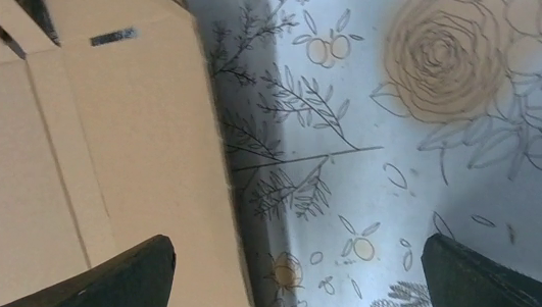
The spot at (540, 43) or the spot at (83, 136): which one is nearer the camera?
the spot at (540, 43)
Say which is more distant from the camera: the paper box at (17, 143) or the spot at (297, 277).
the paper box at (17, 143)
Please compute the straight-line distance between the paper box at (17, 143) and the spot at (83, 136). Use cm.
4.3 cm
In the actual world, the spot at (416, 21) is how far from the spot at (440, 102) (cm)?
2.6 cm
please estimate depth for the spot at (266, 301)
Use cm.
21.4 cm
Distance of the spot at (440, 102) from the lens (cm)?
13.7 cm
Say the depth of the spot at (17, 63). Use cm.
25.9 cm
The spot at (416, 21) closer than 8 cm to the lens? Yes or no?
no
